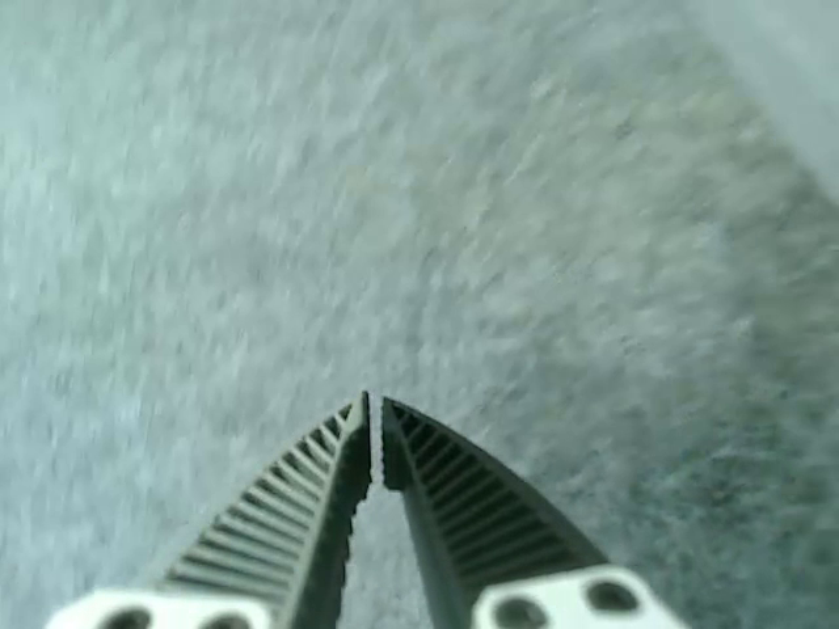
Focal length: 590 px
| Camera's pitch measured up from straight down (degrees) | 26 |
